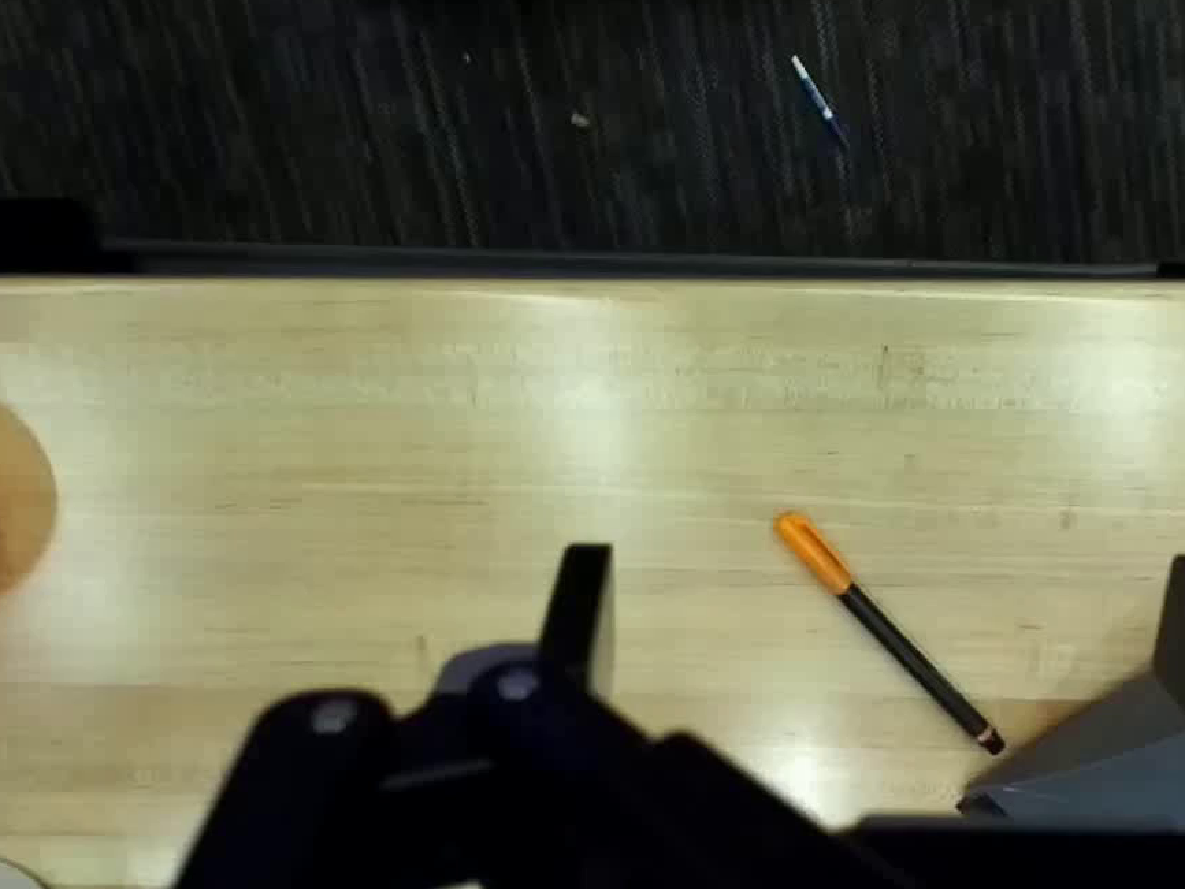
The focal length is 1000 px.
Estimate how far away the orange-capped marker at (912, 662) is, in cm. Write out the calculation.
True size ≈ 14.6 cm
Opposite edges: (780, 514), (994, 754)
Size in the image = sqrt((994 - 780)^2 + (754 - 514)^2) = 322 px
Depth = focal length * true size / size in the image = 1000 * 14.6 / 322 = 45.3 cm
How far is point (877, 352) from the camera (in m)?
0.416
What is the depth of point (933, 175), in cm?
121.8
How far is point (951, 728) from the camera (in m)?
0.455
